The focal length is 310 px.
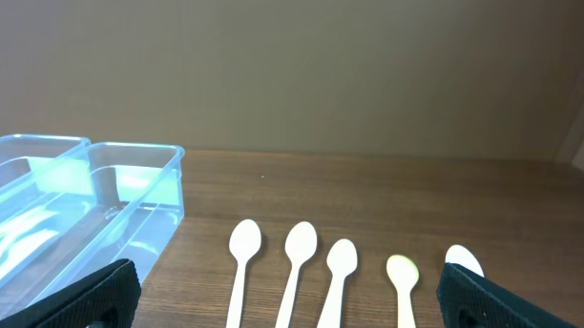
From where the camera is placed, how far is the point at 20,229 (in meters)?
0.38

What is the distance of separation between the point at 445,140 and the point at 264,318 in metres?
0.51

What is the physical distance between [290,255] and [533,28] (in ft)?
1.83

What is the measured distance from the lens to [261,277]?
1.099 feet

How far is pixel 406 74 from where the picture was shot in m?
0.56

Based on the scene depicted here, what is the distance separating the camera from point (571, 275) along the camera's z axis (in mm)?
352

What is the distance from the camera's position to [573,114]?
0.59 m

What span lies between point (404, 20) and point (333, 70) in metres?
0.14

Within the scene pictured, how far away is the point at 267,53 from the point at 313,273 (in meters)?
0.39

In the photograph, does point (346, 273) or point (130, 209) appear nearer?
point (130, 209)

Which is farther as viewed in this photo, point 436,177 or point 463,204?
point 436,177

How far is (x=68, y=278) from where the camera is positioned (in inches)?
8.10

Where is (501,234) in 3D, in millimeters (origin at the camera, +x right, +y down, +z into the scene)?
(281, 94, 415)

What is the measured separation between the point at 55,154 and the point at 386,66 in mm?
547

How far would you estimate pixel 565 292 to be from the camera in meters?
0.33

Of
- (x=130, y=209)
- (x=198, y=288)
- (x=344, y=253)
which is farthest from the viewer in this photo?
(x=344, y=253)

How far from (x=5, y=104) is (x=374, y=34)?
2.397 feet

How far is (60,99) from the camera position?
0.60m

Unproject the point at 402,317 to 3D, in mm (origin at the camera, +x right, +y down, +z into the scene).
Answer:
(104, 146, 292)

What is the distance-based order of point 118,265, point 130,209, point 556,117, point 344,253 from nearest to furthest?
point 118,265, point 130,209, point 344,253, point 556,117

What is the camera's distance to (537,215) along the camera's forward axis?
18.10 inches

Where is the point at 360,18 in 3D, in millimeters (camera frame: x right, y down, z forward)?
(116, -247, 523)
